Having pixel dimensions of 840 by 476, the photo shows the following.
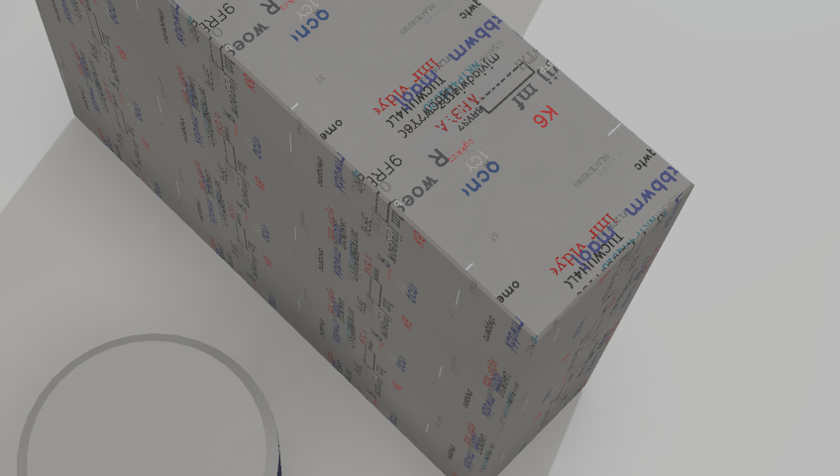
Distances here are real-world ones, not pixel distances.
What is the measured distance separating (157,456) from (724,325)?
0.698 ft

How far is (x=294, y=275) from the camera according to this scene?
1.557 ft

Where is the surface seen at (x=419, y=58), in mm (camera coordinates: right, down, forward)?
(0, -47, 377)

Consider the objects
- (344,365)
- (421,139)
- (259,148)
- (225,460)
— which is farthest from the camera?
(344,365)

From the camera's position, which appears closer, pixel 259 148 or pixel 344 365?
pixel 259 148

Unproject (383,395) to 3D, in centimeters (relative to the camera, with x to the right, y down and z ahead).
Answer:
(-1.2, 5.4, 49.6)

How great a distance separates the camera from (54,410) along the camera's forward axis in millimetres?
475

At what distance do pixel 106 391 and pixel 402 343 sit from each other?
109 mm

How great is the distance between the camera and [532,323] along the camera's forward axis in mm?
350

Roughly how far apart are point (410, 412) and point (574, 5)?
0.196 m

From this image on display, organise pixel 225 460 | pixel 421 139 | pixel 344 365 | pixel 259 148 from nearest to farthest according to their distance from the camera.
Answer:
pixel 421 139
pixel 259 148
pixel 225 460
pixel 344 365

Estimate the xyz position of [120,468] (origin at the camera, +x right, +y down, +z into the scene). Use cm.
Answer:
(-9.7, 7.4, 46.8)

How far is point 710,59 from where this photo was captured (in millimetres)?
582

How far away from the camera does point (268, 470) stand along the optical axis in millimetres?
472

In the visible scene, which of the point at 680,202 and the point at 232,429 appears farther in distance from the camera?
the point at 232,429

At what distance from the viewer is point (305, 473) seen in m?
0.507

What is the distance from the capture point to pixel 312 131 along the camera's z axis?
1.203 ft

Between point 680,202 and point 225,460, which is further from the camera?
point 225,460

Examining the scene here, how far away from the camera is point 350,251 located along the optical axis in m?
0.411

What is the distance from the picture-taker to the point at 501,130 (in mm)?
370

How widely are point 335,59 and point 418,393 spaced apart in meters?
0.130

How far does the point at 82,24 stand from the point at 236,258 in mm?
105

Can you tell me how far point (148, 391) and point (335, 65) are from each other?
157mm
